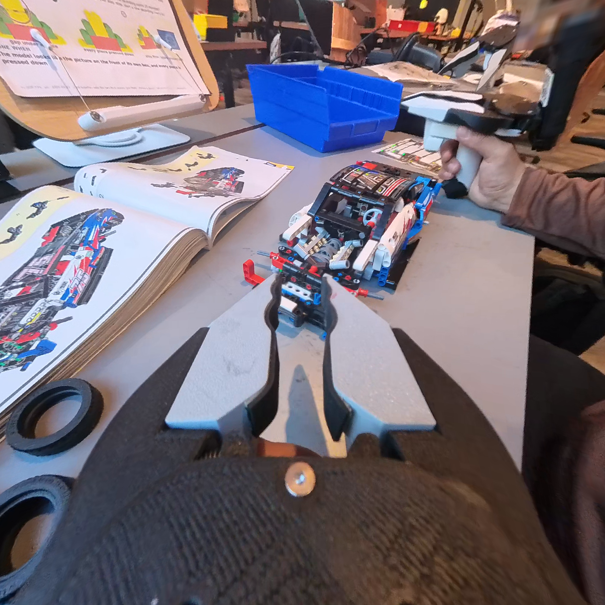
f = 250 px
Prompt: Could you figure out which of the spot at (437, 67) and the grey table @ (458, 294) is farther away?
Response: the spot at (437, 67)

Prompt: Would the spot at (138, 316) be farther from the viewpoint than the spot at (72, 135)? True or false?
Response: false

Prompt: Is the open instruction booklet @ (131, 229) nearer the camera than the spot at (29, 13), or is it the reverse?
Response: the open instruction booklet @ (131, 229)

